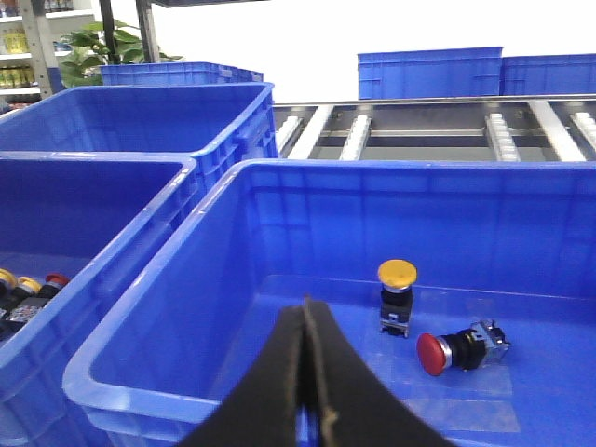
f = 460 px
closest to cam between the point at (206, 73) and the point at (220, 91)?
=> point at (220, 91)
closest to cam between the point at (366, 133) and the point at (402, 339)?
=> point at (402, 339)
closest to cam between the point at (162, 241) and the point at (153, 278)?
=> point at (153, 278)
Estimate how far the point at (162, 241) lies from the point at (220, 91) in the physical scene. Use cm.
=> 45.2
how about the point at (467, 382), is it farther than 90 centimeters from the camera
=> No.
Could you work out the distance between the point at (402, 339) and the point at (366, 133) in cm?
=> 64.9
I'd like to know the distance between the point at (153, 278) and the point at (206, 73). Use cm.
=> 132.3
